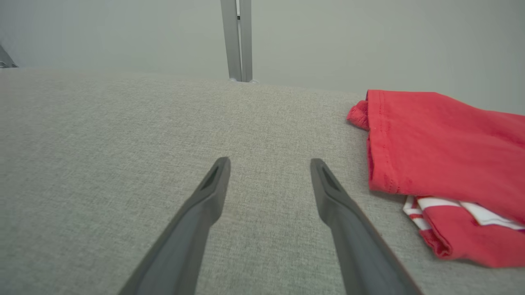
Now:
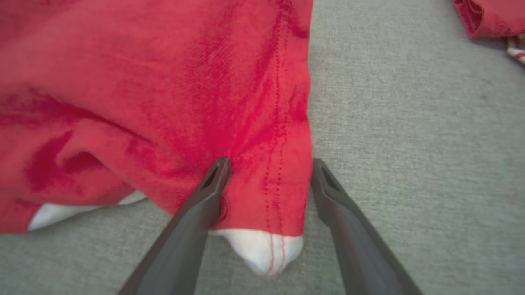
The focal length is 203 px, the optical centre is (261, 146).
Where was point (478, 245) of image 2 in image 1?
out of view
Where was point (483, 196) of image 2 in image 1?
out of view
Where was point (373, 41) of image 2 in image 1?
[271, 191]
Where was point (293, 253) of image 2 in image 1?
out of view
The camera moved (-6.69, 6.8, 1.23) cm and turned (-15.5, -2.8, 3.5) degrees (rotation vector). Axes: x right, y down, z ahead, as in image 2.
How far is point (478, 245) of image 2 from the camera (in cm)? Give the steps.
Same point in image 1: out of view, so can't triangulate
Estimated depth ≈ 8.0 cm
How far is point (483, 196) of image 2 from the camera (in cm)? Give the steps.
Same point in image 1: out of view, so can't triangulate
Estimated depth ≈ 8.9 cm
